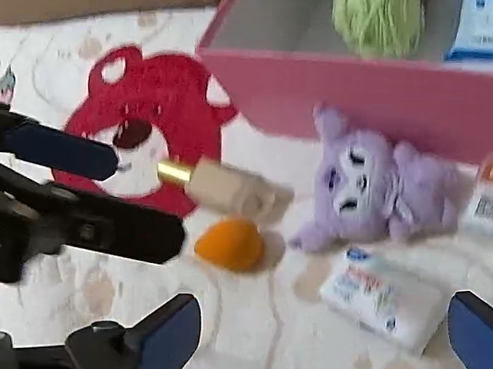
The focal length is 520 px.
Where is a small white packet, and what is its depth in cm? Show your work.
Pixel: (383, 301)
Edges: (367, 329), (401, 268)
Apparent span = sqrt((401 - 367)^2 + (329 - 268)^2) = 70 px
Actual span ≈ 4.8 cm
Depth = focal length * actual span / apparent span = 520 * 4.8 / 70 = 35.7 cm
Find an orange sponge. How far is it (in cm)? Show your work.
Pixel: (227, 240)
Edges: (200, 235), (264, 253)
Apparent span = sqrt((264 - 200)^2 + (253 - 235)^2) = 66 px
Actual span ≈ 5.2 cm
Depth = focal length * actual span / apparent span = 520 * 5.2 / 66 = 41.0 cm
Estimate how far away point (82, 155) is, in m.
0.226
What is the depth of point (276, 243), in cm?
41.0
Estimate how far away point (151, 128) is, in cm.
51.2
